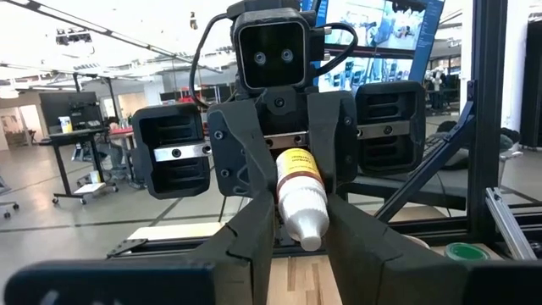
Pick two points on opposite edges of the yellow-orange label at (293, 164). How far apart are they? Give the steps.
Real size ≈ 1.5 cm
Edge pixels: (277, 166), (315, 163)
Size in the image = √((315 - 277)² + (166 - 163)²) = 38 px
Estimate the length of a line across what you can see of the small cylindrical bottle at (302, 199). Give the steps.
Real size ≈ 1.6 cm
Edge pixels: (279, 202), (326, 196)
Size in the image = √((326 - 279)² + (202 - 196)²) = 47 px
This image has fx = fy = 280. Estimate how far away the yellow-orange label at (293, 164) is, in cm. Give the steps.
Distance from the camera = focal length · real size / size in the image = 280 · 1.5 / 38 = 11.1 cm
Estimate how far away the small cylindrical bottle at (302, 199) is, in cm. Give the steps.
Distance from the camera = focal length · real size / size in the image = 280 · 1.6 / 47 = 9.5 cm
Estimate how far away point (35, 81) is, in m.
4.689
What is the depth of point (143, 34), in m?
4.440
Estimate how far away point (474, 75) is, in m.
0.445
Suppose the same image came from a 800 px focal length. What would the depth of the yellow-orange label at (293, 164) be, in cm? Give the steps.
Distance from the camera = focal length · real size / size in the image = 800 · 1.5 / 38 = 31.6 cm
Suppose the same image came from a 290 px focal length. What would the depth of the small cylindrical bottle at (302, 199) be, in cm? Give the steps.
Distance from the camera = focal length · real size / size in the image = 290 · 1.6 / 47 = 9.9 cm
